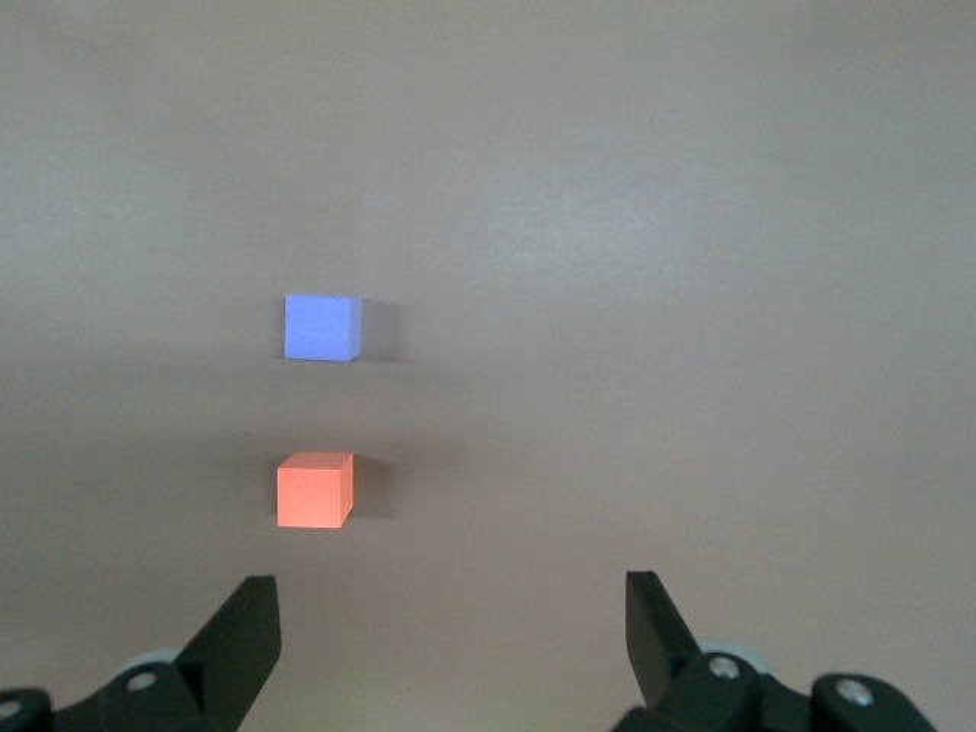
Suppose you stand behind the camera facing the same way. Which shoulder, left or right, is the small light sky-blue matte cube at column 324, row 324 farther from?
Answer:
right
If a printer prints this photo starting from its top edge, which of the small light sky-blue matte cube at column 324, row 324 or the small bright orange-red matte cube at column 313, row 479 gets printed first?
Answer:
the small light sky-blue matte cube
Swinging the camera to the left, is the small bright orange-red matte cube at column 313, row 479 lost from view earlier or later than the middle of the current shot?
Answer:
later
